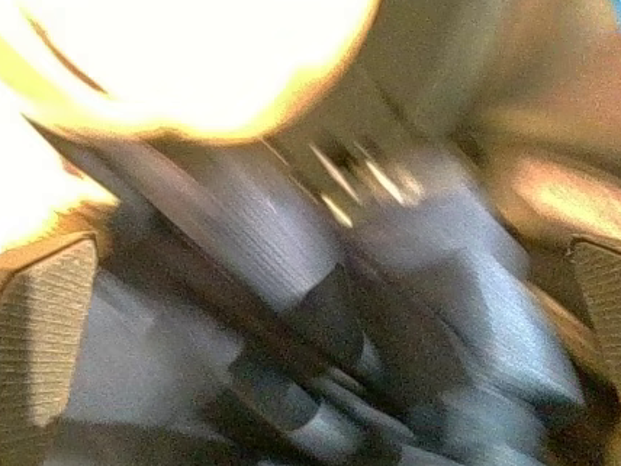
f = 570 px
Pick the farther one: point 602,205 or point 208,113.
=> point 208,113
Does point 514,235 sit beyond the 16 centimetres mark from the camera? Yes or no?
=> yes
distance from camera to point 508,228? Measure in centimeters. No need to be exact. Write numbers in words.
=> thirty-two centimetres
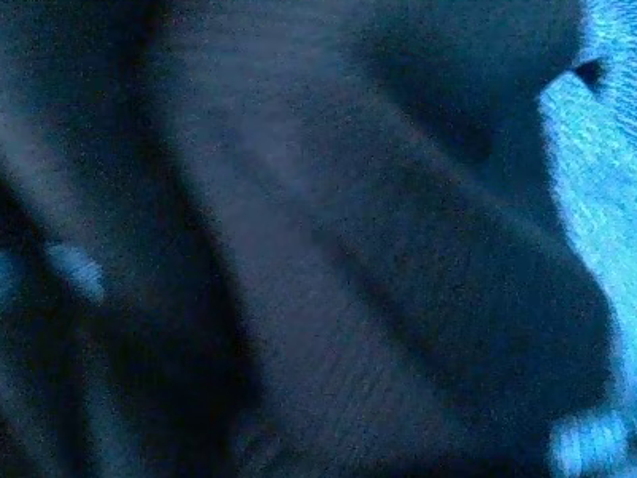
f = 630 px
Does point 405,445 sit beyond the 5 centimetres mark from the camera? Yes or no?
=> yes
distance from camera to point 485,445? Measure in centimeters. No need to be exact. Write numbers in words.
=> seven centimetres
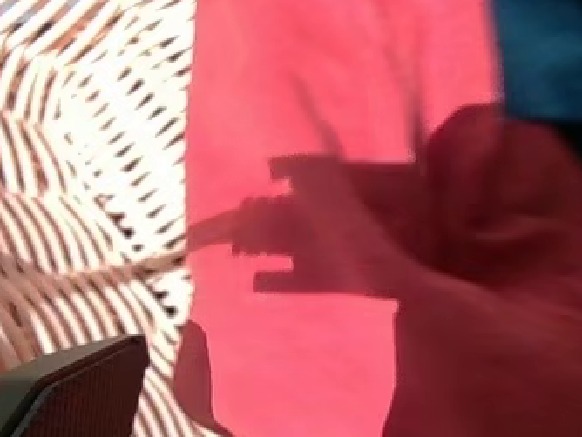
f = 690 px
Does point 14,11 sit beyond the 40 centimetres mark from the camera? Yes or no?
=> no
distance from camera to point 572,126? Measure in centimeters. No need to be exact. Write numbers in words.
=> seventeen centimetres
